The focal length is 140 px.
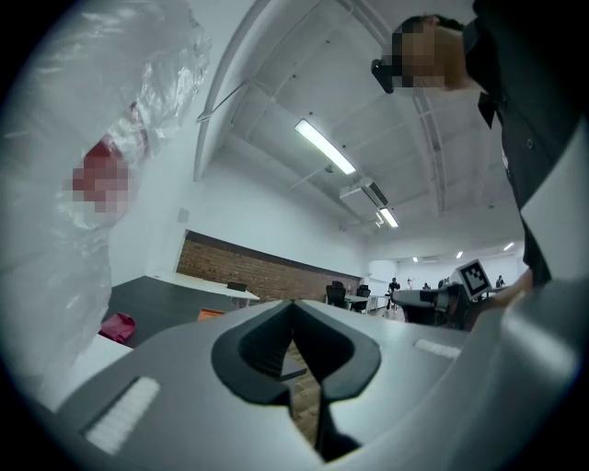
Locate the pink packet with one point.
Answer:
(118,327)

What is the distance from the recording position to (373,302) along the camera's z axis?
15.350 feet

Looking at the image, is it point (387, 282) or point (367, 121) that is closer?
point (367, 121)

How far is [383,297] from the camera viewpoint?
443.7 cm

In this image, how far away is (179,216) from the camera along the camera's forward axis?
155.4 centimetres

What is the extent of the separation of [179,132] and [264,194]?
1.95 metres

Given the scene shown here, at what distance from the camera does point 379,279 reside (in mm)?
4669

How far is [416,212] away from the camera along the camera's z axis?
318.8cm

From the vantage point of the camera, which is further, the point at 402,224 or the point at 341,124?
the point at 402,224

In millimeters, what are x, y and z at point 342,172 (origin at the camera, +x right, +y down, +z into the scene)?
(1014, -1221, 2518)

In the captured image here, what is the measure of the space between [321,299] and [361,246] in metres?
2.46

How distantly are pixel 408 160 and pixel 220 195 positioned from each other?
333.1 cm

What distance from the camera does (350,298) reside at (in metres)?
2.82

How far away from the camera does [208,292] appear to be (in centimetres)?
111.4

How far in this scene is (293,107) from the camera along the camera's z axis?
1598mm

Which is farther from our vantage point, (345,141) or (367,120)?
(345,141)

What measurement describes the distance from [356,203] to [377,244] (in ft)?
8.60

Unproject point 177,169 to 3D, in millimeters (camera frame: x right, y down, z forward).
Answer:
(-938, -533, 895)
